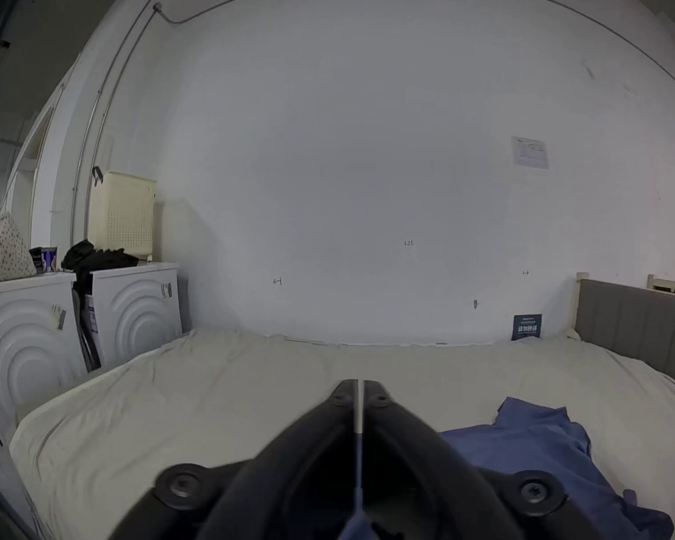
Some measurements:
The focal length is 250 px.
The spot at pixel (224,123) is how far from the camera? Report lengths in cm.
It's roughly 127.6 cm from the lens.
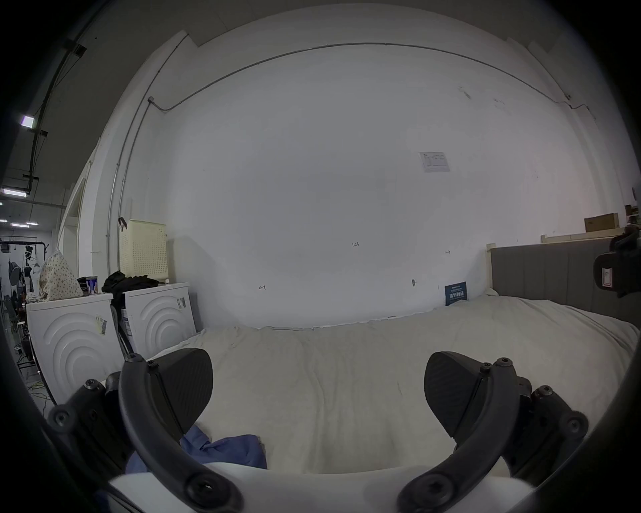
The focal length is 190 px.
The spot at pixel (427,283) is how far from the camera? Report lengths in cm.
It's roughly 108.2 cm from the lens.
